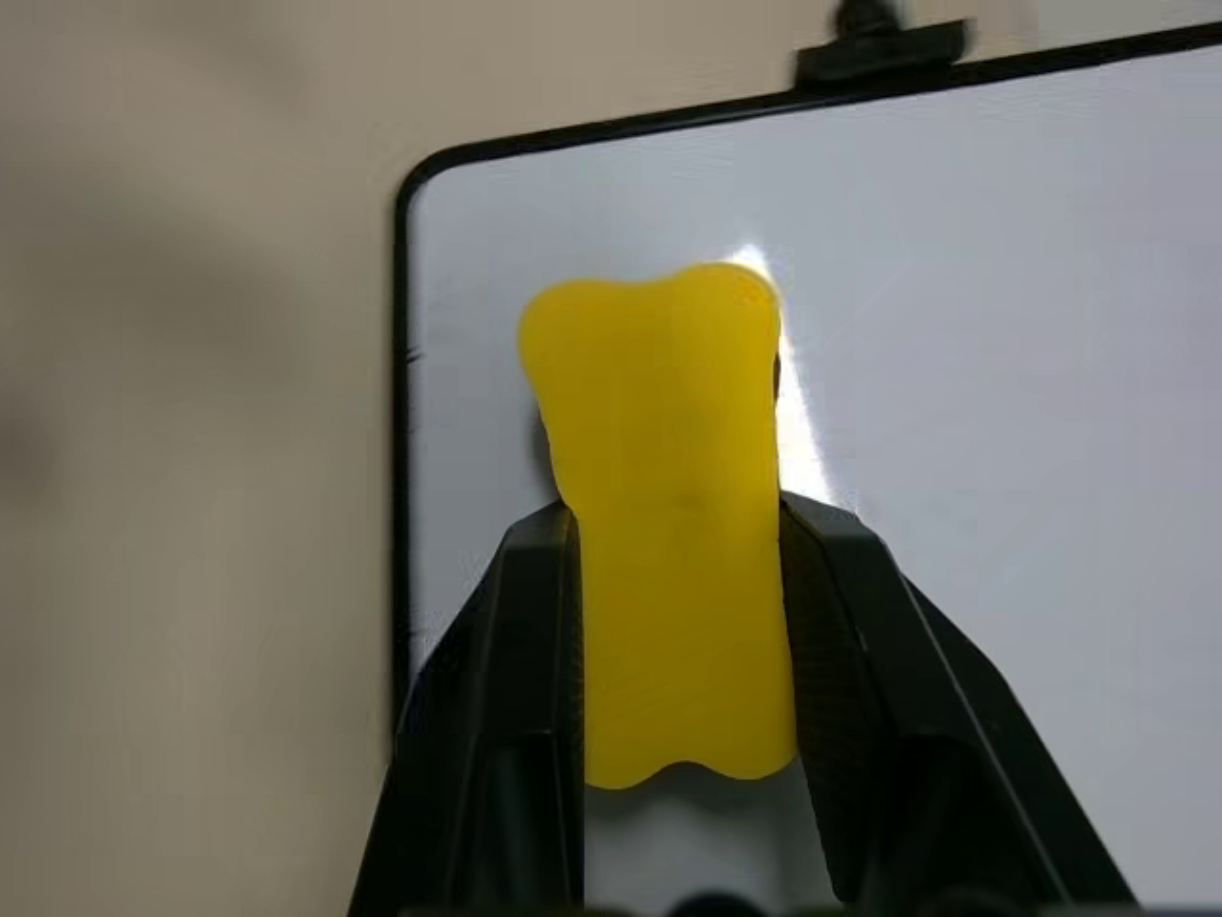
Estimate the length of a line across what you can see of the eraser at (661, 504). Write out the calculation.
Physical size ≈ 6.1 cm
Endpoints: (645, 282), (680, 760)
Apparent size = √((680 − 645)² + (760 − 282)²) = 479 px
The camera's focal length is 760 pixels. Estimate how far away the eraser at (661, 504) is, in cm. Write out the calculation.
Depth = focal length × physical size ÷ apparent size = 760 × 6.1 ÷ 479 = 9.7 cm
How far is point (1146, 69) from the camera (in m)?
0.142
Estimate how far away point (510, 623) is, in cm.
7.1
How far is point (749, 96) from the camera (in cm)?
14.6
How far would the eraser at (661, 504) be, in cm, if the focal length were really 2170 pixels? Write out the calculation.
Depth = focal length × physical size ÷ apparent size = 2170 × 6.1 ÷ 479 = 27.6 cm
